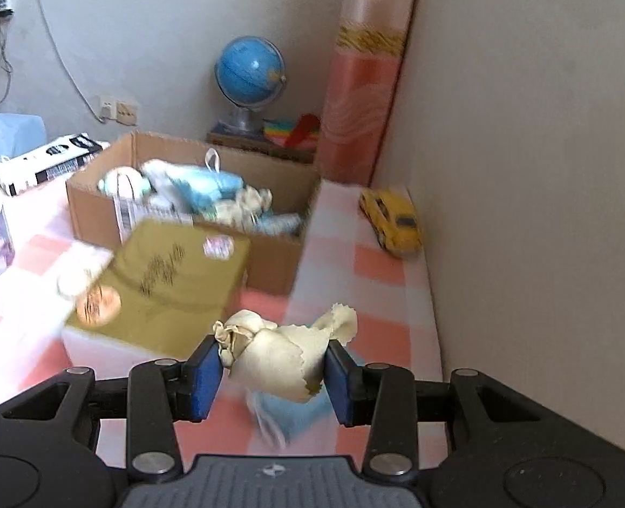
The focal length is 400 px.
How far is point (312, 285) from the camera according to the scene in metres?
0.377

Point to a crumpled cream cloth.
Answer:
[281,353]

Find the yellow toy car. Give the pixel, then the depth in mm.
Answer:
[392,220], 442 mm

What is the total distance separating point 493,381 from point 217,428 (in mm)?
204

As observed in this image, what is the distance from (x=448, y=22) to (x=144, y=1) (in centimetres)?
108.6

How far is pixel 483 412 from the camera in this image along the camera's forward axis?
73 millimetres

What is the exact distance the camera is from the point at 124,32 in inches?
44.96

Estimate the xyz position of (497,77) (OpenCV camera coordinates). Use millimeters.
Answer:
(177, -163, 323)

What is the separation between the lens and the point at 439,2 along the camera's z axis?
563 mm

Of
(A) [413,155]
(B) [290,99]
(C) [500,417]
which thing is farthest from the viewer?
(B) [290,99]

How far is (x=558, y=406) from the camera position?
0.169 metres

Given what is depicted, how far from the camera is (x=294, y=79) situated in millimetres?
1232

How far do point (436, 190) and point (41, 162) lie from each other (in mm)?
509

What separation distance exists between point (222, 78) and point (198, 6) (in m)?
0.318

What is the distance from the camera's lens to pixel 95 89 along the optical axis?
1.267 m

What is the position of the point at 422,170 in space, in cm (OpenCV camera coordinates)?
(15.6, -11.6, 54.7)

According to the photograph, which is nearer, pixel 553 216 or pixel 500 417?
pixel 500 417

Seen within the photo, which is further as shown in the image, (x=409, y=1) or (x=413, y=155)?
(x=409, y=1)

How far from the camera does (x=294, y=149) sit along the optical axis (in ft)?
3.613
